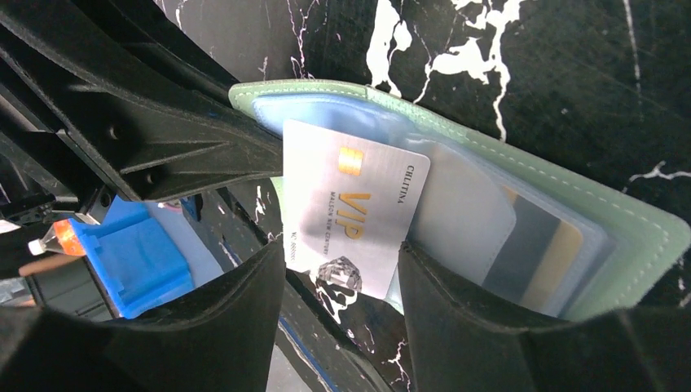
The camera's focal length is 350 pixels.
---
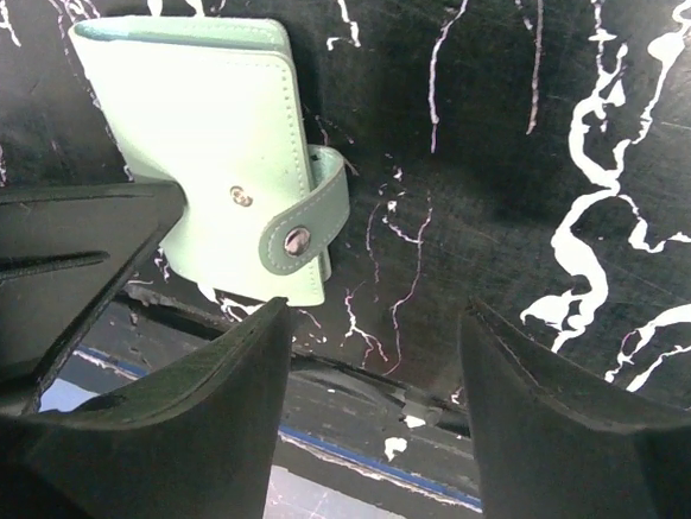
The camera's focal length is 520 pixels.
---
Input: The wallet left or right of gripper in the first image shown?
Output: right
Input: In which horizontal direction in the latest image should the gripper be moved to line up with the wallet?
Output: left
